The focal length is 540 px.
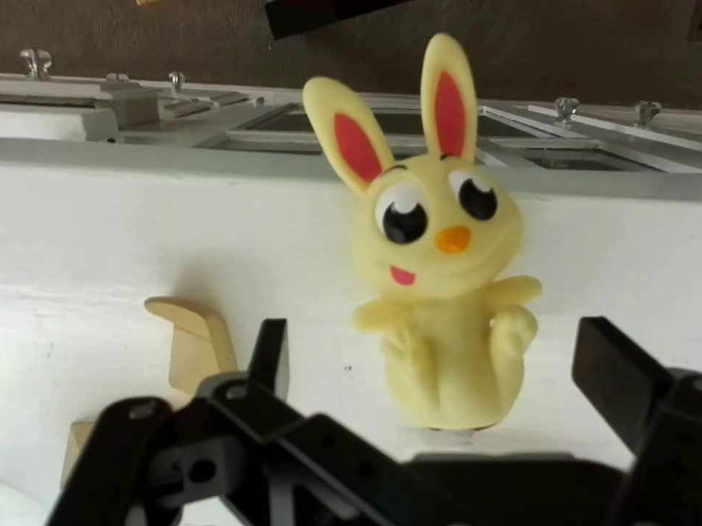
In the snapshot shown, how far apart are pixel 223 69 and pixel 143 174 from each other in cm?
106.4

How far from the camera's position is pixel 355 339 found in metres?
0.230

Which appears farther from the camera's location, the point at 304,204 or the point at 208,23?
the point at 208,23

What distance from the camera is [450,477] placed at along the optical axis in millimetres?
91

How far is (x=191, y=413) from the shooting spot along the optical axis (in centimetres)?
11.5

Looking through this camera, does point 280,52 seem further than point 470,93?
Yes

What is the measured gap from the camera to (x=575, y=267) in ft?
0.708

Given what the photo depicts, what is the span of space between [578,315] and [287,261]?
4.79 inches

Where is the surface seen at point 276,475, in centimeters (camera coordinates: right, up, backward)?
(-1.3, -3.8, -9.4)

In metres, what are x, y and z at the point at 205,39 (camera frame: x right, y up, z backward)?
(-0.314, 0.484, -1.152)

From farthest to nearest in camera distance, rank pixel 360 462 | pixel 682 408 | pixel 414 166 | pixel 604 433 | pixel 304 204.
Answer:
pixel 604 433
pixel 304 204
pixel 414 166
pixel 682 408
pixel 360 462

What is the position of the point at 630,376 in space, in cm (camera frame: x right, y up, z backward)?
(6.8, -2.8, -13.4)

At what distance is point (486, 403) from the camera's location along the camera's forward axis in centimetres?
18.1

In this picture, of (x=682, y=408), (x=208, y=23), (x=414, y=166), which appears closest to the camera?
(x=682, y=408)

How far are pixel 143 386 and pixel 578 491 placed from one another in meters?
0.203

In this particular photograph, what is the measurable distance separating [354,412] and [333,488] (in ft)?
0.543

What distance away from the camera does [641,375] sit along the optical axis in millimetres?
129

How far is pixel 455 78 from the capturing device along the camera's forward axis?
181 mm

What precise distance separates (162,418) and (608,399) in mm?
113

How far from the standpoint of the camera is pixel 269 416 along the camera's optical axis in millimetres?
105

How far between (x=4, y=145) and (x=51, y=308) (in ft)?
0.239

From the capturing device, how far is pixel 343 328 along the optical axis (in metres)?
0.228
